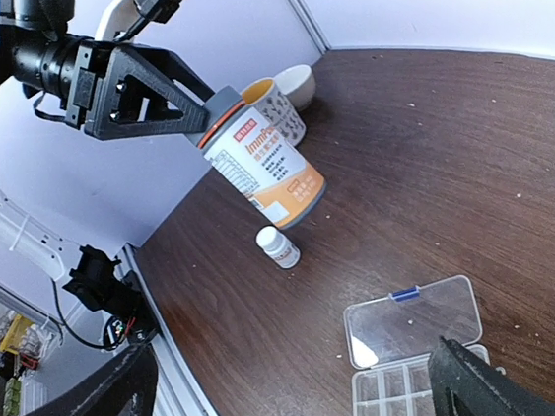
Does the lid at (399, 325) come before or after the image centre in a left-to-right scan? After
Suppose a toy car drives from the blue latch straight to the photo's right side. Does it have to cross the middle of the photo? No
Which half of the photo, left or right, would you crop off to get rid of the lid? Right
